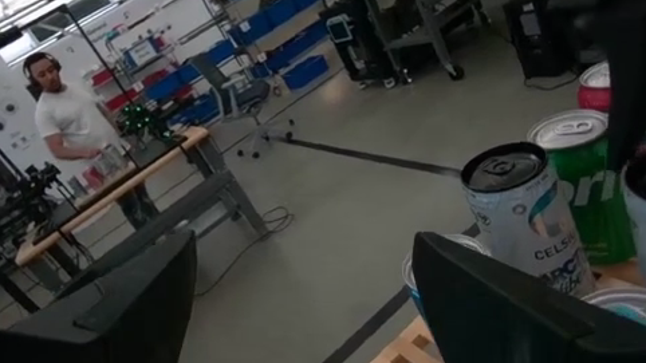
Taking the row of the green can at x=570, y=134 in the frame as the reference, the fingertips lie below it.
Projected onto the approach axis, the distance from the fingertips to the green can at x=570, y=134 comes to 23 centimetres.
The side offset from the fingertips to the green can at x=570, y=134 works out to 22 centimetres right.
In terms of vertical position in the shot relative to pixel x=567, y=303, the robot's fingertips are further up.
